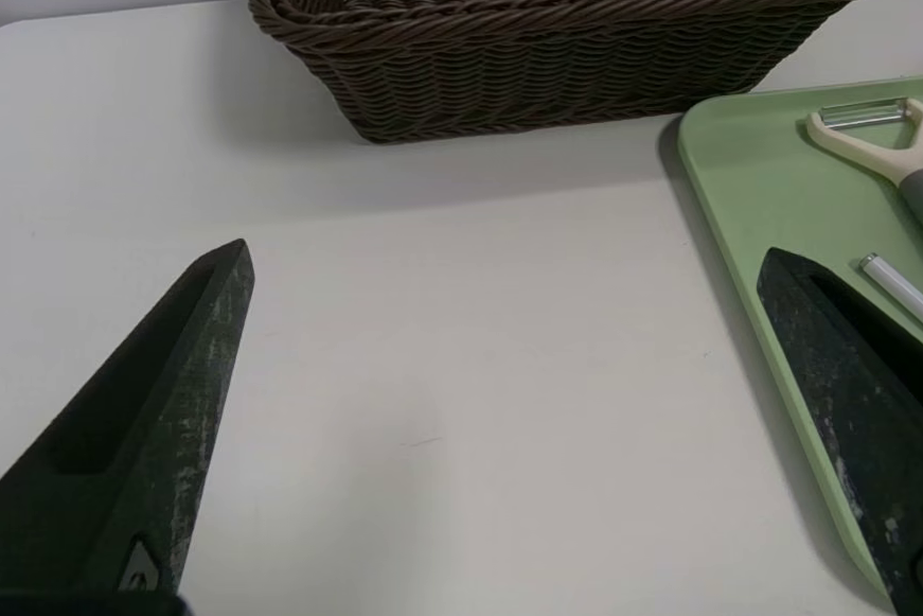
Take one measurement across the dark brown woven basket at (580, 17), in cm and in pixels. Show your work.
Actual span ≈ 26.1 cm
Edges: (254, 22), (824, 22)
Apparent span = 824 − 254 = 570 px
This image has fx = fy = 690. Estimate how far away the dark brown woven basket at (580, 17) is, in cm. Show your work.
Distance from the camera = focal length × actual span ÷ apparent span = 690 × 26.1 ÷ 570 = 31.6 cm
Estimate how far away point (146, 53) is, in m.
0.44
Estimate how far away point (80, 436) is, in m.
0.08
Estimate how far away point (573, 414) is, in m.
0.29
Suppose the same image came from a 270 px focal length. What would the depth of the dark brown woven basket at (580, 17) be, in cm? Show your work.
Distance from the camera = focal length × actual span ÷ apparent span = 270 × 26.1 ÷ 570 = 12.4 cm
